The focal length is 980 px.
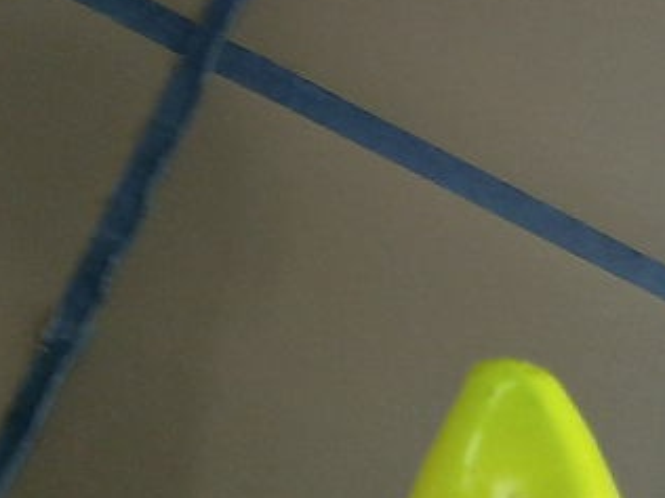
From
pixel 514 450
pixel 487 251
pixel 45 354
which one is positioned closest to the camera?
pixel 514 450

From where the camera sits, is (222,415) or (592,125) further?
(592,125)

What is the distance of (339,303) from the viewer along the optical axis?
0.886 feet

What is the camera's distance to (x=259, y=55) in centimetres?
27.1

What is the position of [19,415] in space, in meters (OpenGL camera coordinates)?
(-0.077, -0.041, -0.252)

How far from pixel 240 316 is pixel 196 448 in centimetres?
3.6

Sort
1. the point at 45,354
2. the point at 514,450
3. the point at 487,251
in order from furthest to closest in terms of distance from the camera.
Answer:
1. the point at 487,251
2. the point at 45,354
3. the point at 514,450

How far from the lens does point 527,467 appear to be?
143mm

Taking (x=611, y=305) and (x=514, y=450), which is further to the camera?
(x=611, y=305)

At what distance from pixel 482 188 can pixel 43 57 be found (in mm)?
125

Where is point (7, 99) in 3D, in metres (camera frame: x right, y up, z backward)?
(-0.083, 0.039, -0.258)

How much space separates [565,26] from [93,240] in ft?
0.49

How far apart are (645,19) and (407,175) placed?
93 mm

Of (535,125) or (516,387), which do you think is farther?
(535,125)

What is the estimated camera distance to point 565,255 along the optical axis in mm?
284

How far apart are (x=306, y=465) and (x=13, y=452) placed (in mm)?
73

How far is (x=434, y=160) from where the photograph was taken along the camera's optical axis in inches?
10.97

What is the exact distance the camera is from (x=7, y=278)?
10.01 inches

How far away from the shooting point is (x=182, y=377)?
261mm

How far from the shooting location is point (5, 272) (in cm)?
25.4

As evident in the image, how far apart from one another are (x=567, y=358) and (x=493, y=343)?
0.076 feet

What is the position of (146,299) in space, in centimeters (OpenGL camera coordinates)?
(-4.8, -1.3, -26.0)

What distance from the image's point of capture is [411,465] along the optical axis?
0.889ft
